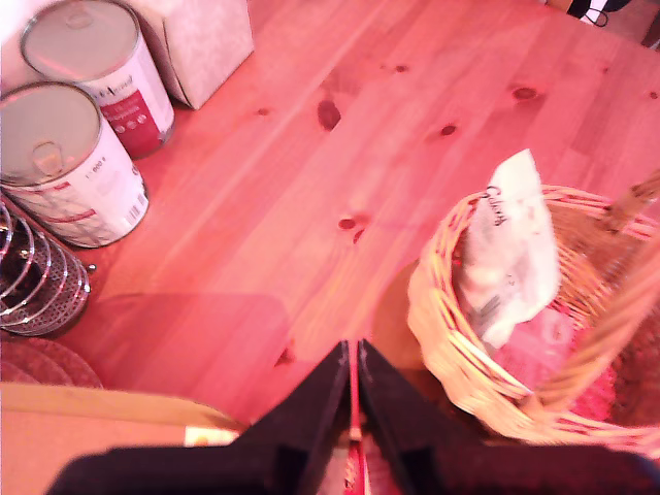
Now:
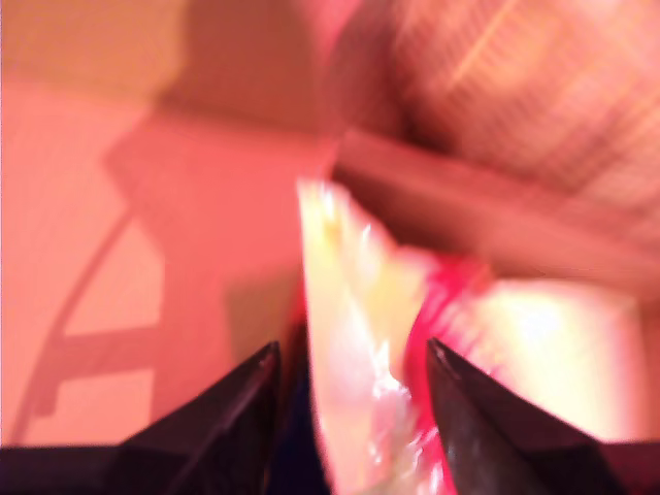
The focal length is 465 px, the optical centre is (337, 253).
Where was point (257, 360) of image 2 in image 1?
on the gripper
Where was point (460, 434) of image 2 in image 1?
on the gripper
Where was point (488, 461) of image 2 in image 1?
on the gripper
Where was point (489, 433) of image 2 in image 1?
on the gripper
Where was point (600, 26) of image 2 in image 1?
[493, 375]
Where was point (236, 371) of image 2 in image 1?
on the gripper
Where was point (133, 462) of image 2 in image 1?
on the gripper
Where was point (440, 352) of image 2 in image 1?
on the gripper
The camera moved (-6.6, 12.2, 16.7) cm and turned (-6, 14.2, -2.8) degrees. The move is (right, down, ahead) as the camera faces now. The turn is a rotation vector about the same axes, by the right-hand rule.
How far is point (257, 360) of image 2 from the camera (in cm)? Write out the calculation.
Same point in image 1: it moves with the camera, so can't triangulate
Estimated depth ≈ 11.7 cm
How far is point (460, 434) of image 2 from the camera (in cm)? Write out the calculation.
Same point in image 1: it moves with the camera, so can't triangulate
Estimated depth ≈ 10.3 cm
